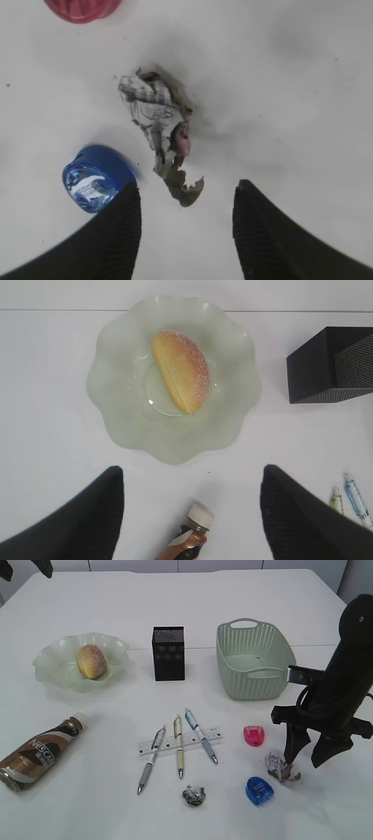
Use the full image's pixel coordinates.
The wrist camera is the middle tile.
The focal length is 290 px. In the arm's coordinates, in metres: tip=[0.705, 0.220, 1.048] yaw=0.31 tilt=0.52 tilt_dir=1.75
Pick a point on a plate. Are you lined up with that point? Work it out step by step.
Plate: at (116, 420)
Spot straight below the gripper: (174, 464)
Offset right in the picture ≈ -0.073 m
Offset up in the picture ≈ 0.054 m
Picture right, in the arm's axes = (cos(yaw), sin(yaw)) = (cos(0.31), sin(0.31)) = (0.952, 0.305)
Picture up, in the arm's axes = (-sin(yaw), cos(yaw)) = (-0.305, 0.952)
Move = offset right × picture right + offset up × picture up = -0.073 × (0.952, 0.305) + 0.054 × (-0.305, 0.952) = (-0.086, 0.029) m
Goal = tip + move = (0.705, 0.220) + (-0.086, 0.029) = (0.619, 0.249) m
Distance to move = √((-0.086)² + 0.029²) = 0.091 m
Lined up (within 0.02 m)? 0.091 ≥ 0.02, so no
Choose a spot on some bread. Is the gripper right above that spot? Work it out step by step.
Bread: at (180, 370)
Spot straight below the gripper: (174, 464)
Offset right in the picture ≈ 0.007 m
Offset up in the picture ≈ 0.116 m
Picture right, in the arm's axes = (cos(yaw), sin(yaw)) = (cos(0.31), sin(0.31)) = (0.952, 0.305)
Picture up, in the arm's axes = (-sin(yaw), cos(yaw)) = (-0.305, 0.952)
Move = offset right × picture right + offset up × picture up = 0.007 × (0.952, 0.305) + 0.116 × (-0.305, 0.952) = (-0.029, 0.113) m
Goal = tip + move = (0.705, 0.220) + (-0.029, 0.113) = (0.676, 0.333) m
Distance to move = √((-0.029)² + 0.113²) = 0.117 m
Lined up (within 0.02 m)? 0.117 ≥ 0.02, so no
